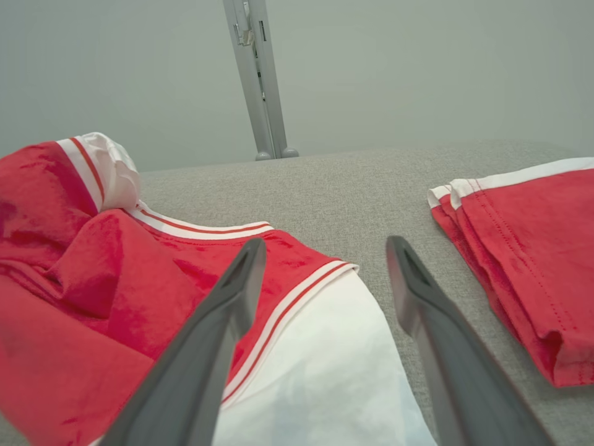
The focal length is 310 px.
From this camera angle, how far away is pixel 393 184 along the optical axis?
295 millimetres

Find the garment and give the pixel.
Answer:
[43,279]

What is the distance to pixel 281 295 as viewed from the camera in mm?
186

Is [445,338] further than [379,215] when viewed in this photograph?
No

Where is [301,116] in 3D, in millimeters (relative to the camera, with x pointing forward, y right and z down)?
(622, 10, -215)

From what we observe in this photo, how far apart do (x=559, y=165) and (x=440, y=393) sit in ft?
0.731

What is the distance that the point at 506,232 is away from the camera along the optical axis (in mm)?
184

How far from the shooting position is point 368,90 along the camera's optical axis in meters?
0.581

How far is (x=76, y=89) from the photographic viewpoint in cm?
58.9

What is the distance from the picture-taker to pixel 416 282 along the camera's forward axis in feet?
0.282

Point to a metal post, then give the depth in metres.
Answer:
(255, 80), 0.573 metres

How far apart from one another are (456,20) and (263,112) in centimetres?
38.3

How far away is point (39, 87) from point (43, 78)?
0.023 m

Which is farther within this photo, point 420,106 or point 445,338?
point 420,106

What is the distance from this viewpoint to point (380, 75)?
0.565 m

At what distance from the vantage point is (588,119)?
0.586 meters

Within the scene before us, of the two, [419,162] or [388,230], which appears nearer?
[388,230]

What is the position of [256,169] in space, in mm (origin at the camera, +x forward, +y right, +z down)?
(359, -47, -62)

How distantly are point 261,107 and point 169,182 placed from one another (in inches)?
12.43
